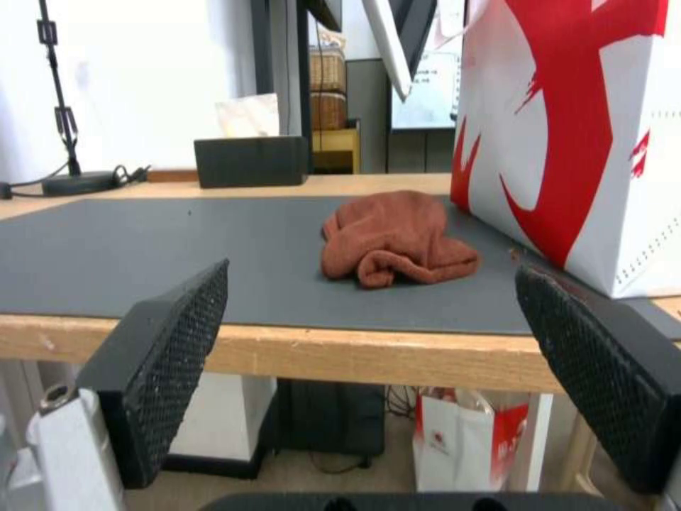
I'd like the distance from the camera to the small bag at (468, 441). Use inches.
Somewhere near 38.4 in.
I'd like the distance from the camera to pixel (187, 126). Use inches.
Somewhere near 41.5 in.
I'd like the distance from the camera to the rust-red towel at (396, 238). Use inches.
Somewhere near 12.6 in.
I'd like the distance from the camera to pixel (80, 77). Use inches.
Somewhere near 41.2 in.
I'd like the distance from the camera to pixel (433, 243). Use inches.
Somewhere near 12.9 in.
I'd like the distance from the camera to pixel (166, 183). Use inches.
Somewhere near 34.8 in.
